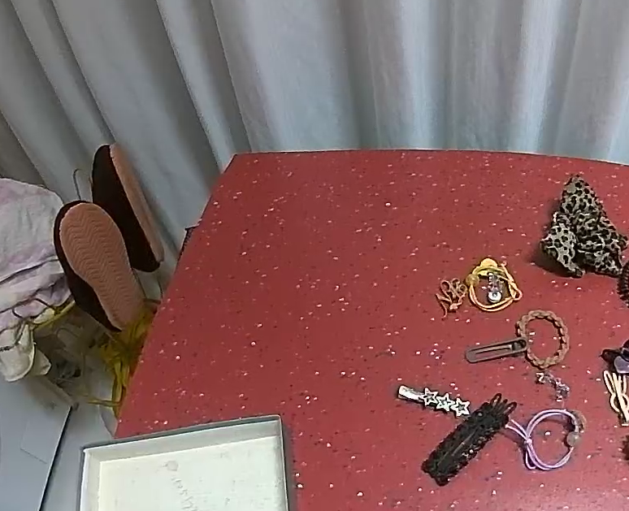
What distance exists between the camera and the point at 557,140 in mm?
666

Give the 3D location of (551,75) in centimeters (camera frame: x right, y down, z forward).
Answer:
(29.8, -26.1, 60.4)

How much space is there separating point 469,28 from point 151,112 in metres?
0.52

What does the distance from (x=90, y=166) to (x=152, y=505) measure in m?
0.72

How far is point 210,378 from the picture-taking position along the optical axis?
0.48 meters

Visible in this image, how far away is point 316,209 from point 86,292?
0.39 m

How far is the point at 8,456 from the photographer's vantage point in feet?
3.04

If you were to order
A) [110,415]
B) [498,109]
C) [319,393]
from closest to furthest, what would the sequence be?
[319,393], [498,109], [110,415]

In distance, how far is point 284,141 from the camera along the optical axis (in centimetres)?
74.4

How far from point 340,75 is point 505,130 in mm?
256

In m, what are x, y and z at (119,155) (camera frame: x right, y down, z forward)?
(-0.323, -0.176, 0.779)

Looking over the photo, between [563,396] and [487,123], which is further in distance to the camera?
[487,123]

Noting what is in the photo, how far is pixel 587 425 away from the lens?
36.5 centimetres

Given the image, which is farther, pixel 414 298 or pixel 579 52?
pixel 579 52

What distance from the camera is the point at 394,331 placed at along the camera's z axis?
1.549 feet

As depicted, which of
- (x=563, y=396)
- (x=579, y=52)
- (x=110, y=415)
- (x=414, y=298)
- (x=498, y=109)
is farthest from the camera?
(x=110, y=415)

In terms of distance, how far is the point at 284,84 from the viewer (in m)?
0.69

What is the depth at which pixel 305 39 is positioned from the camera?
0.67 meters

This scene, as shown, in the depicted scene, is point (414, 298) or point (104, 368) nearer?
point (414, 298)

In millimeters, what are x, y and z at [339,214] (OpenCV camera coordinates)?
(28, -49, 597)

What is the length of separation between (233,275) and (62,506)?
89.0 cm

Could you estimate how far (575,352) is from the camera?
413mm

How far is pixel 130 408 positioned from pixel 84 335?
0.81 metres
